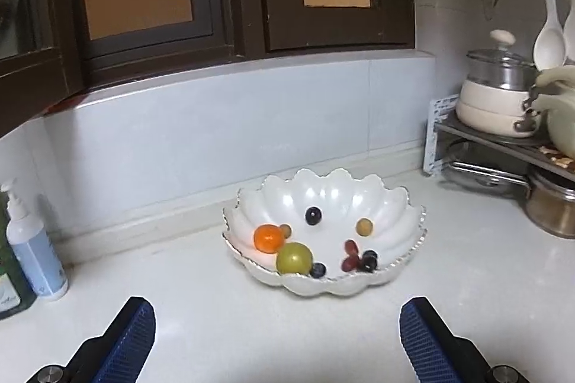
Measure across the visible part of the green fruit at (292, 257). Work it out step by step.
True size ≈ 4.7 cm
Opposite edges: (276, 257), (312, 258)
Size in pixels = √((312 − 276)² + (258 − 257)²) = 36 px
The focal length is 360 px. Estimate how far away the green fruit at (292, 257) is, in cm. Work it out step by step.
Distance from the camera = focal length × true size / size in pixels = 360 × 4.7 / 36 = 47.0 cm
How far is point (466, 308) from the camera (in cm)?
40.3
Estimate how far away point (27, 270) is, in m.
0.424
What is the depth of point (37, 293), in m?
0.446
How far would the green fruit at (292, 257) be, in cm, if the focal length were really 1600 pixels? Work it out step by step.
Distance from the camera = focal length × true size / size in pixels = 1600 × 4.7 / 36 = 208.9 cm
